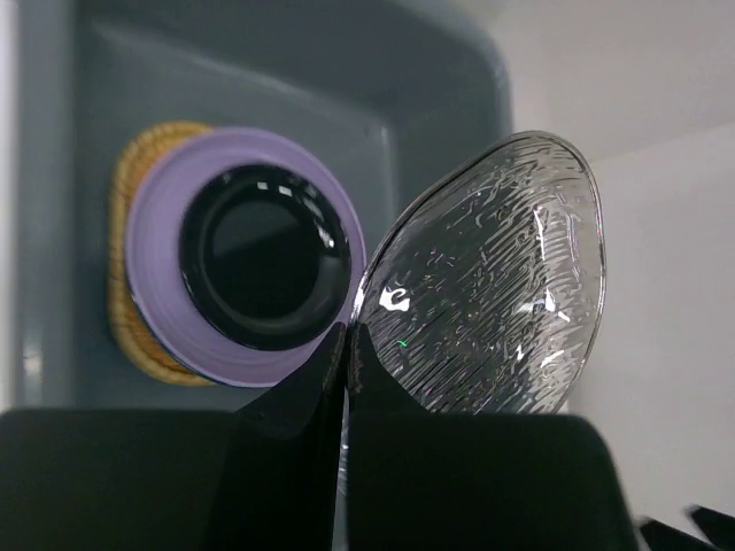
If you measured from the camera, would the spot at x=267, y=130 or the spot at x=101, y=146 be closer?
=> the spot at x=101, y=146
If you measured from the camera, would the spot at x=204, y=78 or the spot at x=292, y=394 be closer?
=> the spot at x=292, y=394
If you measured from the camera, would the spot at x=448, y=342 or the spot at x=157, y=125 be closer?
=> the spot at x=448, y=342
